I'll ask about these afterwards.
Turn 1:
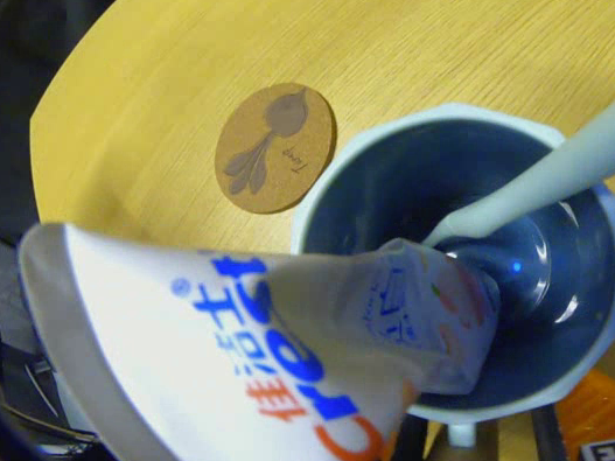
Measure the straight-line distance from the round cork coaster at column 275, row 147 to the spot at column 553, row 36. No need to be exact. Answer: Straight line: 179 millimeters.
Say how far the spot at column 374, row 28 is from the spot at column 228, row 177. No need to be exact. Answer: 140 millimeters or so.
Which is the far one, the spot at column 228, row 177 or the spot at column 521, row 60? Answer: The spot at column 228, row 177 lies farther out.
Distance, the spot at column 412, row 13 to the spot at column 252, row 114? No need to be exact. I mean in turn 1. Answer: 126 millimeters
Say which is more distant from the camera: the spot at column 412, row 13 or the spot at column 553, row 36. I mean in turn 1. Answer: The spot at column 412, row 13 is deeper.
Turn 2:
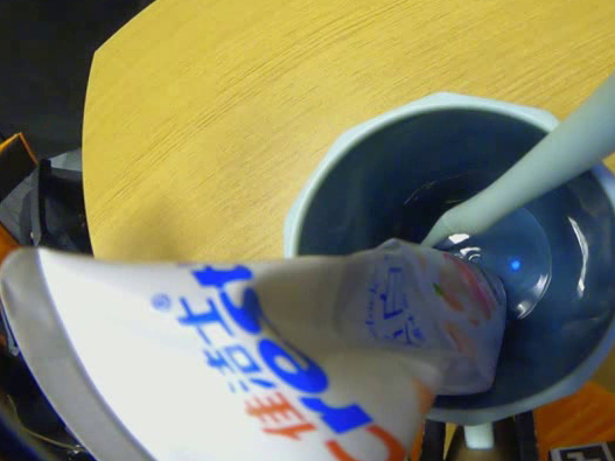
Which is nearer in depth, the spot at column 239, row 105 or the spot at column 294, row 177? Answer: The spot at column 294, row 177 is closer to the camera.
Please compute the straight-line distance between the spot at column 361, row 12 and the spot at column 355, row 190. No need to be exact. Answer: Somewhere around 242 millimeters.
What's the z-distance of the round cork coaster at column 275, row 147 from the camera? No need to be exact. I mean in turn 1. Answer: The depth is 220 millimeters.
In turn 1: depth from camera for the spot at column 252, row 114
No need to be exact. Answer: The depth is 234 millimeters.
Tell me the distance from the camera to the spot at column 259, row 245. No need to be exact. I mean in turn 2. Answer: Around 253 millimeters.
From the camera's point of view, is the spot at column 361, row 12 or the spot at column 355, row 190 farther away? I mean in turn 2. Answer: Probably the spot at column 361, row 12.
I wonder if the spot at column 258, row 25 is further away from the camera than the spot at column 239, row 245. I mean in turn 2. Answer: Yes.
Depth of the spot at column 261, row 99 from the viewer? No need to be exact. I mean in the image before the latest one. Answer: Roughly 233 millimeters from the viewpoint.
